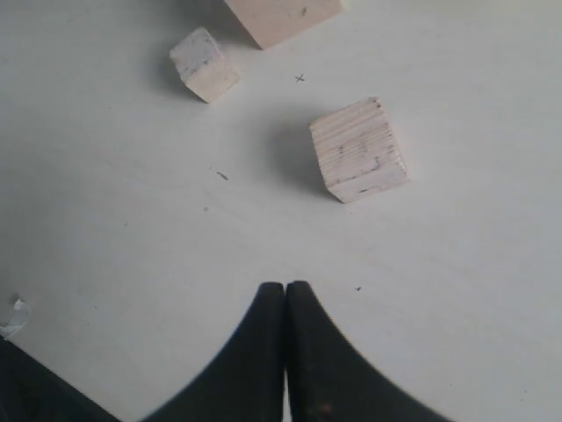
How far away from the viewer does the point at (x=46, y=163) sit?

47.9 cm

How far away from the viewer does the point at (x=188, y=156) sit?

40.3 cm

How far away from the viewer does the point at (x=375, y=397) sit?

6.6 cm

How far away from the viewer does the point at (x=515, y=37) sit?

31.1 cm

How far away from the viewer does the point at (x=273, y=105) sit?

37.9 cm

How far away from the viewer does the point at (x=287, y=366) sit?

10.4 cm

